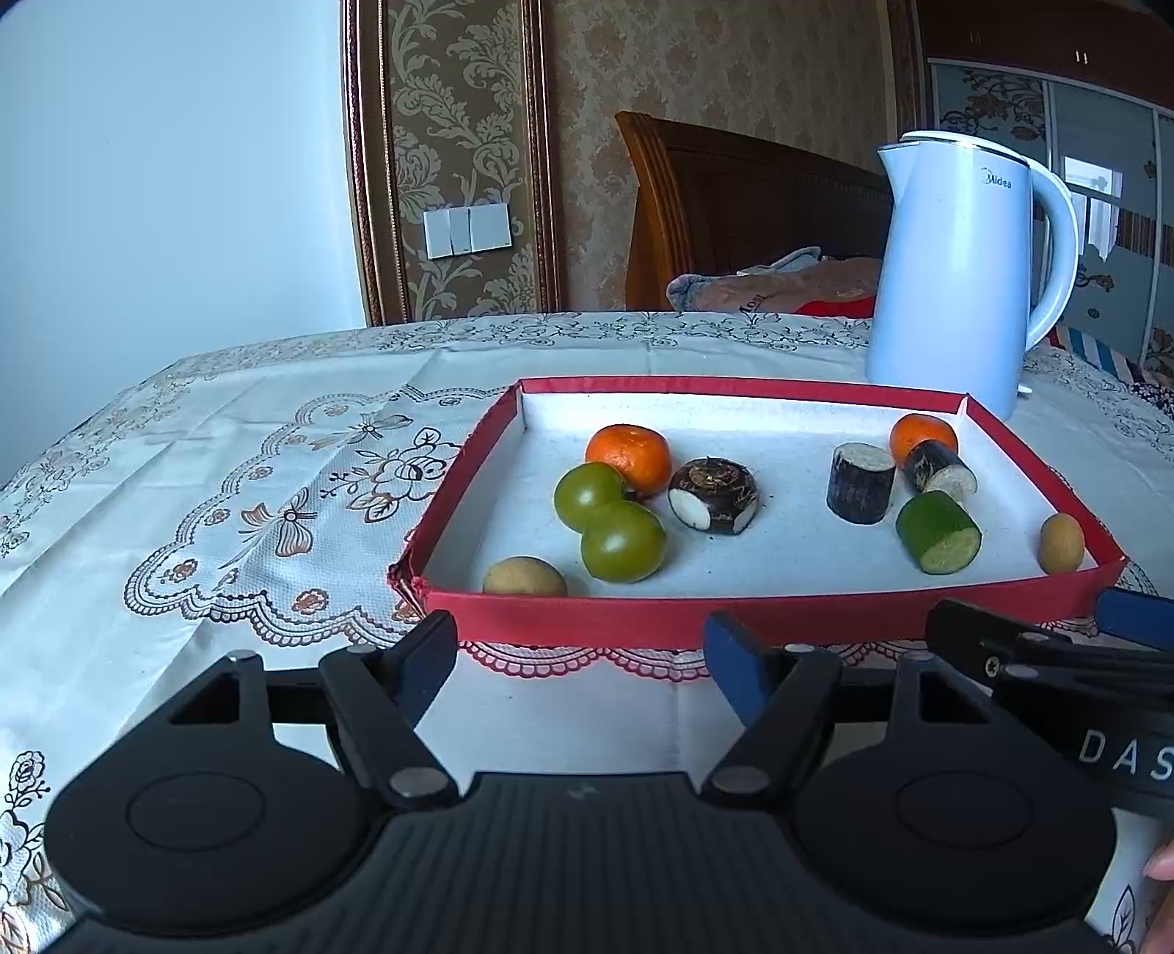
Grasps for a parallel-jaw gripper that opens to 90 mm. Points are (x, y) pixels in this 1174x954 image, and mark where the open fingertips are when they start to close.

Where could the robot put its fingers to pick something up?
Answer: [[901, 575], [982, 567]]

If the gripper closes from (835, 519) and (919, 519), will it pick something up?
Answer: No

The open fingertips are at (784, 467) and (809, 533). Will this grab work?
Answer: No

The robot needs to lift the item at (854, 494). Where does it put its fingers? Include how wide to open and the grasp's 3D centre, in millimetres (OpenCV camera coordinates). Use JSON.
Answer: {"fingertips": [[806, 489], [903, 516]], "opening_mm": 54, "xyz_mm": [140, 7, 255]}

